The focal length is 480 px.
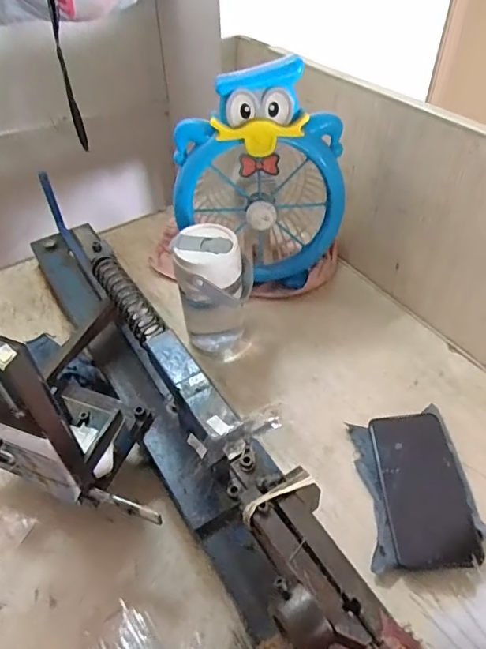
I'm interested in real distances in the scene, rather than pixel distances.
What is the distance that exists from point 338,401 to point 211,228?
0.854 ft

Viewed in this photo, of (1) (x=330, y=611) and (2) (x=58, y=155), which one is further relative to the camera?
(2) (x=58, y=155)

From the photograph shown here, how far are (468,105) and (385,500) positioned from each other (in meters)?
1.487

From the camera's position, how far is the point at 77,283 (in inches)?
28.73

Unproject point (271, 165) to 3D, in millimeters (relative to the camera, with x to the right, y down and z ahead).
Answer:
(37, -205, 617)

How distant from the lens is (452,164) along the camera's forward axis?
0.539 metres

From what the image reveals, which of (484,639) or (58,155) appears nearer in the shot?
(484,639)

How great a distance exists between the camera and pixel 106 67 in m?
0.992

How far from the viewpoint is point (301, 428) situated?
0.565m

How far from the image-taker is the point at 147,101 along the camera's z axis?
1115mm

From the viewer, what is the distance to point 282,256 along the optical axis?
0.760 m

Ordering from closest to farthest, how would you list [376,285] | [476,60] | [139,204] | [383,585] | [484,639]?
[484,639], [383,585], [376,285], [139,204], [476,60]

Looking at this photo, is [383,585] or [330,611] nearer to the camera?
[330,611]

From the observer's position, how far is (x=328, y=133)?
60.7 cm

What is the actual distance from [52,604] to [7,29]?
34.29 inches

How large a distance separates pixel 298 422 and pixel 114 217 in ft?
2.849

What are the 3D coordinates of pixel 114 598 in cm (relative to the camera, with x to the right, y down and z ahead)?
(-12.1, 25.7, 45.0)

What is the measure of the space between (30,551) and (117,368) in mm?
220

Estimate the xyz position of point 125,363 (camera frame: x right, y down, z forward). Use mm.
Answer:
(-149, 50, 608)

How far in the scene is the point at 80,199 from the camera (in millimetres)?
1149

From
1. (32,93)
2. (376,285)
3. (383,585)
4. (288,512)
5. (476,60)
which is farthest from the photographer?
(476,60)

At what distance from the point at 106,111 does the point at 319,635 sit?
3.535ft

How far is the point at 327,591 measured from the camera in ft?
0.972
